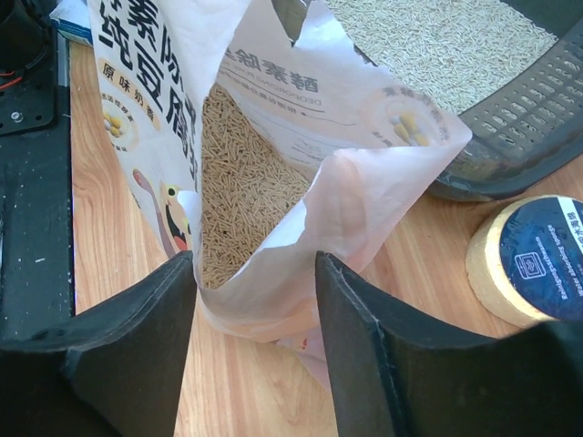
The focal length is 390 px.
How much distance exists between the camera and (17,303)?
31.7 cm

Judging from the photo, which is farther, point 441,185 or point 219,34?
point 441,185

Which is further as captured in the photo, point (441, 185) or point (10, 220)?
point (10, 220)

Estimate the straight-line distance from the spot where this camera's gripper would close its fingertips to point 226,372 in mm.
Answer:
193

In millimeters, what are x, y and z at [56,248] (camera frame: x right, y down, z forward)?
(-213, 27, 336)

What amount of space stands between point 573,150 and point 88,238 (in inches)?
15.68

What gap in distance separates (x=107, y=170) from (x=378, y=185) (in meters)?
0.31

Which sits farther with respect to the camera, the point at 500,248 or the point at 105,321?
the point at 500,248

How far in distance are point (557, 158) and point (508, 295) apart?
0.11 metres

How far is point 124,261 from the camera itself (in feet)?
1.10

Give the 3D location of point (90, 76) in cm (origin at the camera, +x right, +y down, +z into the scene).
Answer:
(-21.7, -15.4, 40.2)

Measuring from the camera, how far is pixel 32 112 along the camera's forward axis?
14.76 inches

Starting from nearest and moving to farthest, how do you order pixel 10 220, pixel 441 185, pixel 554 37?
pixel 441 185 < pixel 10 220 < pixel 554 37

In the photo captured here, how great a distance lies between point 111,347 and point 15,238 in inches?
13.88

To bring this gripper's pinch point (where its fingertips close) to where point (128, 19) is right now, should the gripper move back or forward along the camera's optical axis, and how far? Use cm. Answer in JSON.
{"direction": "forward", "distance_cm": 2.0}

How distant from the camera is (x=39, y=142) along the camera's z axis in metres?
0.37

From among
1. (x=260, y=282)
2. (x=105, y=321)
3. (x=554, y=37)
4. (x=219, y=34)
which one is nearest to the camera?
(x=105, y=321)

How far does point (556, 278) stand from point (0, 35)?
51.5 cm

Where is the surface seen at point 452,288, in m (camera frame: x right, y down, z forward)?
(0.131, 0.057, 0.333)

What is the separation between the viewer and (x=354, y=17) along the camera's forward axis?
0.42 m

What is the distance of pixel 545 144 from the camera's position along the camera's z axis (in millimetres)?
294

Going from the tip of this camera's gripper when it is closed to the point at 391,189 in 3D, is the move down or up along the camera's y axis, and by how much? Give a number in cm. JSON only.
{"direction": "up", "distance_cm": 2.7}

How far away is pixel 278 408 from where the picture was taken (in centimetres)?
29.9

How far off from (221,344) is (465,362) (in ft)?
0.96

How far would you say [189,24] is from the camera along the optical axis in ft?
0.39

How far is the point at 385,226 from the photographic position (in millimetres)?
155

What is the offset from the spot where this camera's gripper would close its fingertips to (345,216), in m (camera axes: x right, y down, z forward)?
(0.039, -0.018, -0.003)
